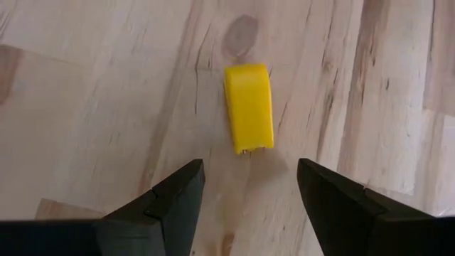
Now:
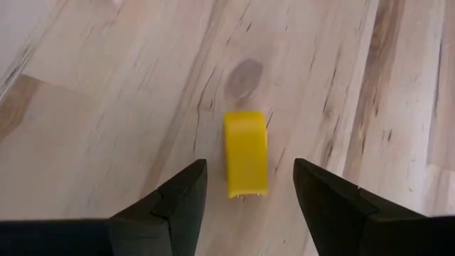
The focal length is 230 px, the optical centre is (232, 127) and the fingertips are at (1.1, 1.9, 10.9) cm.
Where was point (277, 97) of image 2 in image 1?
[276, 52]
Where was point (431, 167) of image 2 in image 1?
[427, 112]
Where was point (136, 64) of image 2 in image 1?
[125, 27]
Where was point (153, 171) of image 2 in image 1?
[156, 136]
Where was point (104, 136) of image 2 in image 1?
[100, 104]
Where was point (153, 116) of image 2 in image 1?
[150, 80]
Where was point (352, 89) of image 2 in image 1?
[349, 39]
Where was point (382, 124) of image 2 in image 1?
[379, 73]
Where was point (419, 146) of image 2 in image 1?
[415, 92]
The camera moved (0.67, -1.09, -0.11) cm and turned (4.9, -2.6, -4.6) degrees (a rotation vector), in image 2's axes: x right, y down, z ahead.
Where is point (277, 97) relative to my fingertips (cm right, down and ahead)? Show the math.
Same point in image 1: (276, 52)
Lens distortion: small
Corrected for the turn = (276, 52) rotated by (-4.9, 2.6, 4.6) degrees = (291, 77)
Parallax in y = 77 − 97 = -20 px
Pixels from centre = 77 − 127 = -50 px
Depth = (focal length × move down − pixels from centre × move ahead) / parallax = (230 × (-1.09) − (-50) × (-0.11)) / (-20) = (-250.7 − 5.5) / (-20) = -256.2 / (-20) = 12.8 cm
Right of the camera = (x − centre x) × depth / focal length = (277 − 232) × 12.8 / 230 = 2.5 cm
Down from the camera = (y − centre y) × depth / focal length = (97 − 127) × 12.8 / 230 = -1.7 cm
Offset = (right, down, depth) − fingertips = (2.5, -1.7, 12.8) − (1.1, 1.9, 10.9) = (1.4, -3.6, 1.9) cm
Would the fingertips close on that exact spot? no
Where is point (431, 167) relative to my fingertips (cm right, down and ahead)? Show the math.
Same point in image 1: (427, 112)
Lens distortion: small
Corrected for the turn = (427, 112) rotated by (-4.9, 2.6, 4.6) degrees = (446, 148)
Parallax in y = 148 − 167 = -19 px
Pixels from centre = 148 − 127 = 21 px
Depth = (focal length × move down − pixels from centre × move ahead) / parallax = (230 × (-1.09) − 21 × (-0.11)) / (-19) = (-250.7 − (-2.31)) / (-19) = -248.39 / (-19) = 13.1 cm
Right of the camera ≈ 11.5 cm
Down from the camera ≈ 2.3 cm
Offset = (right, down, depth) − fingertips = (11.5, 2.3, 13.1) − (1.1, 1.9, 10.9) = (10.4, 0.4, 2.2) cm
Would the fingertips close on that exact spot? no
